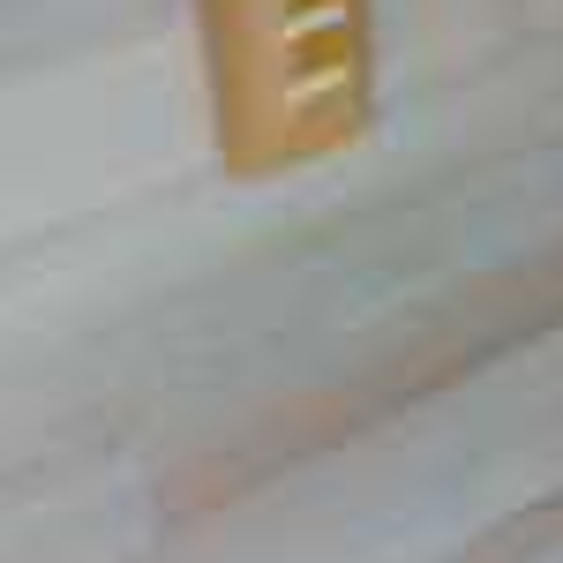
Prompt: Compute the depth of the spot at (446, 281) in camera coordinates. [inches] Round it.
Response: about 14 inches

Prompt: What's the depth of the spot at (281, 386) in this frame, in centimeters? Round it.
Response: about 35 centimeters

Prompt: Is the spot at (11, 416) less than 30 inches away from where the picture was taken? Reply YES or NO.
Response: YES

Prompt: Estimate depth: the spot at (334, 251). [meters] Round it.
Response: about 0.34 meters

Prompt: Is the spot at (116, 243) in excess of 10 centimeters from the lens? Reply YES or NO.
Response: YES

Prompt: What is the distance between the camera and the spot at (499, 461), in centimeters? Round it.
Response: about 42 centimeters

